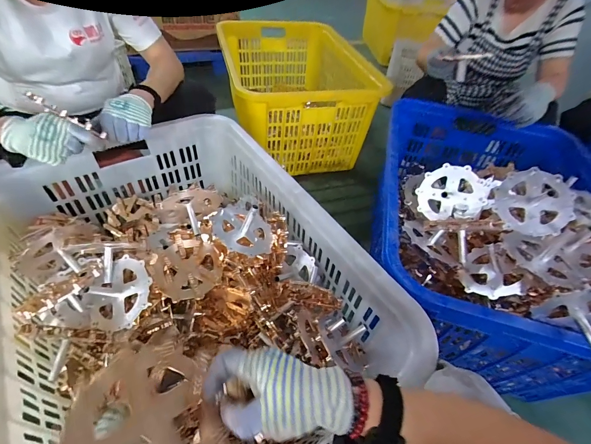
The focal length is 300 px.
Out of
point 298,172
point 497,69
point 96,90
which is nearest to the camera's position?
point 96,90

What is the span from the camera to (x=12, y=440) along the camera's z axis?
1.166ft

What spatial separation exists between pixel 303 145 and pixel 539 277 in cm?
86.0

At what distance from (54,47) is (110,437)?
861 millimetres

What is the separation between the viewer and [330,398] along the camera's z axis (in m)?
0.284

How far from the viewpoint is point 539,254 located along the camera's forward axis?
518 mm

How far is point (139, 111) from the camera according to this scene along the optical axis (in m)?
0.628

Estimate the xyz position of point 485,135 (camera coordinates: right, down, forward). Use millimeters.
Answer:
(603, -273, 946)

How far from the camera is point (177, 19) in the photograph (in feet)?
5.239

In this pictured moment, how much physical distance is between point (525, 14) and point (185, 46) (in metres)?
1.595

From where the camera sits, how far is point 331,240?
0.594 m

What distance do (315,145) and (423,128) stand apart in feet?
1.273

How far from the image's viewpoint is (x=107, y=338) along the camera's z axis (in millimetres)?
518

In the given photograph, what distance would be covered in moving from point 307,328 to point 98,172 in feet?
2.087

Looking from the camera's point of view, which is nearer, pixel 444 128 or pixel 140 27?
pixel 140 27

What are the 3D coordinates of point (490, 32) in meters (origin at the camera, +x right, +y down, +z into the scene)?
(0.612, -0.594, 0.932)

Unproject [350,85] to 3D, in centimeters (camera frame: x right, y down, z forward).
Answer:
(22.8, -56.9, 124.3)

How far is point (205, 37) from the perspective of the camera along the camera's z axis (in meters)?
1.687

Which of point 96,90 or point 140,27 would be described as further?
point 96,90

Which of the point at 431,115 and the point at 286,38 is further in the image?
the point at 286,38

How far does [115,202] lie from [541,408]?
125.1 cm

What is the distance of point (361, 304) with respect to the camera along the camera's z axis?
585mm

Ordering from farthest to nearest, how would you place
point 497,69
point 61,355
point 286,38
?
1. point 286,38
2. point 497,69
3. point 61,355
